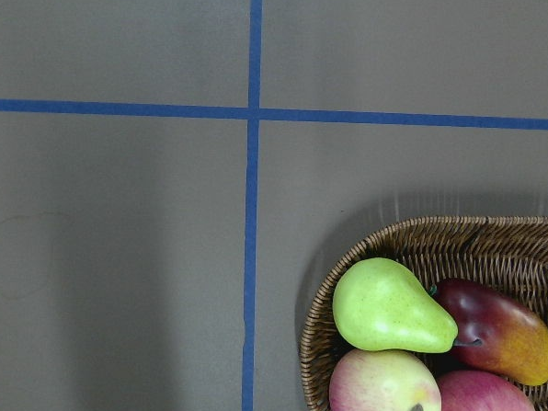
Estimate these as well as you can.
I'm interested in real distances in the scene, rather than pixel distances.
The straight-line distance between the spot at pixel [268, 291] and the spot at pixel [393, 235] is 4.6 inches.
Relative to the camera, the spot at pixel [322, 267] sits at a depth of 14.8 inches.
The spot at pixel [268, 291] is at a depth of 14.7 inches.
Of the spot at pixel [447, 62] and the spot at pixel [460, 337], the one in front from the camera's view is the spot at pixel [460, 337].
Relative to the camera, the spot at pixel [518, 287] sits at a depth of 14.9 inches.
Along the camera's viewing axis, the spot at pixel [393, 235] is 13.5 inches out.
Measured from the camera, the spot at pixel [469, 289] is 13.2 inches away.
